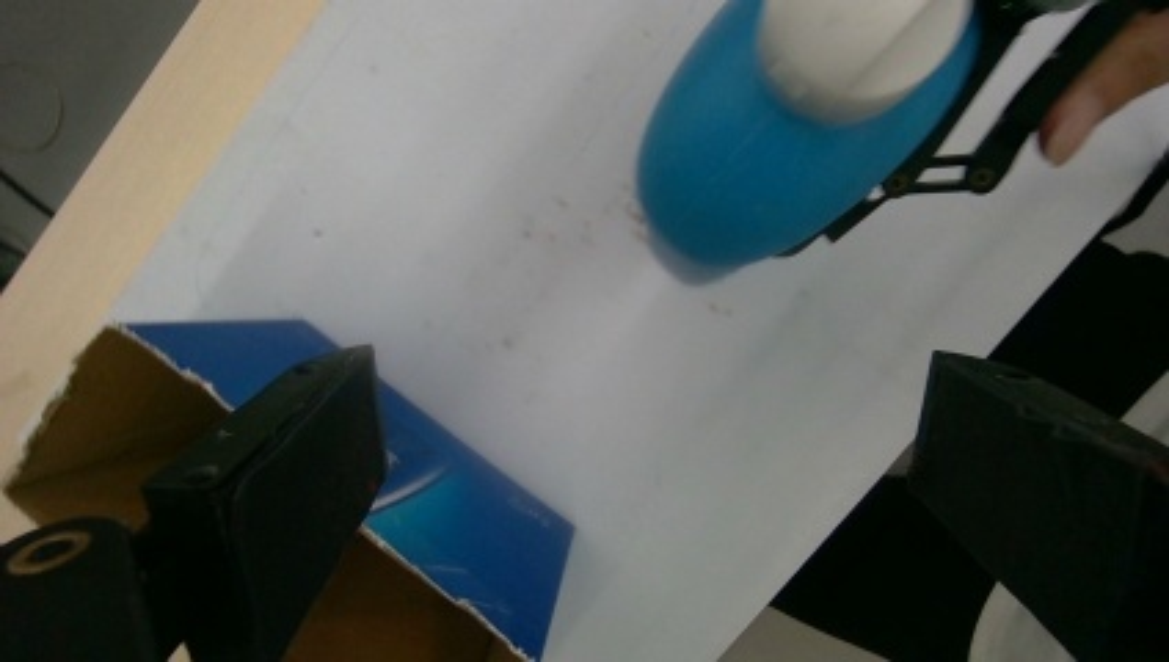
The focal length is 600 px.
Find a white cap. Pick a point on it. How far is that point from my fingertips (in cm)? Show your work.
Where the fingertips would meet: at (639, 366), depth ≈ 11.2 cm
White cap: at (850, 51), depth ≈ 10.5 cm
Forward = object depth − fingertip depth = 10.5 − 11.2 = -0.7 cm
Right of the fingertips ≈ 3.7 cm
Down from the fingertips ≈ -5.6 cm
Straight-line distance = √(forward² + right² + down²) = √((-0.7)² + 3.7² + (-5.6)²) = 6.7 cm
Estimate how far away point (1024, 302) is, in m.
0.395
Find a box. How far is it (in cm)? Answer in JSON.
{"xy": [445, 586], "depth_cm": 26.6}
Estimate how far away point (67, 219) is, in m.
0.445
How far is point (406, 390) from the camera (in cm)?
42.6
